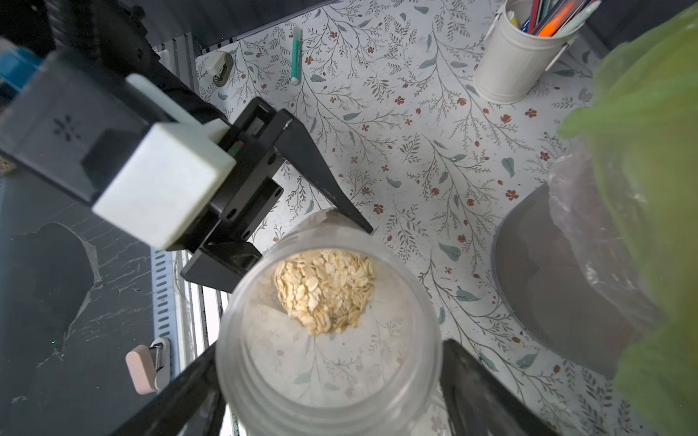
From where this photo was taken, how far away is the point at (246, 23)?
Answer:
58 cm
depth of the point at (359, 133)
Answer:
44 cm
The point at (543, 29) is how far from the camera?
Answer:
33 cm
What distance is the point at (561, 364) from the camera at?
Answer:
31 cm
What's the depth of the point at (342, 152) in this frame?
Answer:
43 cm
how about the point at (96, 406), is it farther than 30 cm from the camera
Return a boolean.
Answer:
True
